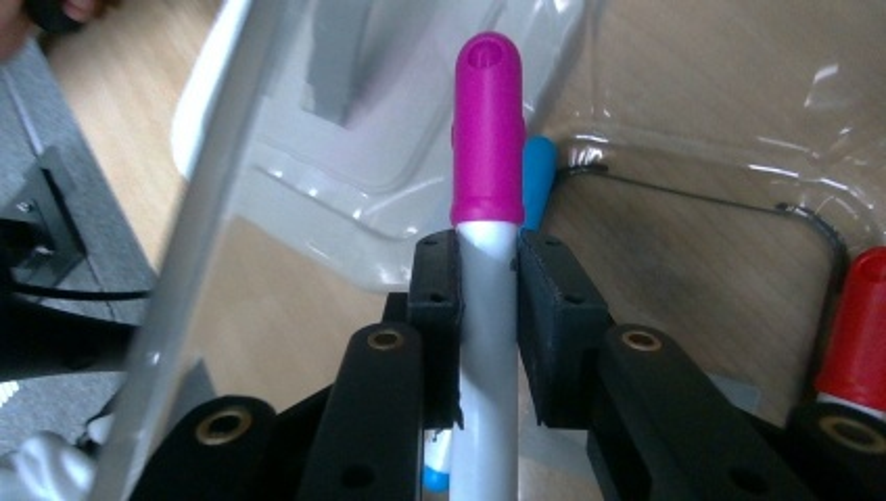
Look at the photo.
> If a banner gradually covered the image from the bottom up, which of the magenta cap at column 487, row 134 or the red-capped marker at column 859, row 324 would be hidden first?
The red-capped marker
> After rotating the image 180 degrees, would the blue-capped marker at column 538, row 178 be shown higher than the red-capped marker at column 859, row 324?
No
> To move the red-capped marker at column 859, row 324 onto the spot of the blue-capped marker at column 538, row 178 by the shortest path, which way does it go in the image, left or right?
Left
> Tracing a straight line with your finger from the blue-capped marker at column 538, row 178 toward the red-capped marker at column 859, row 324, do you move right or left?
Right
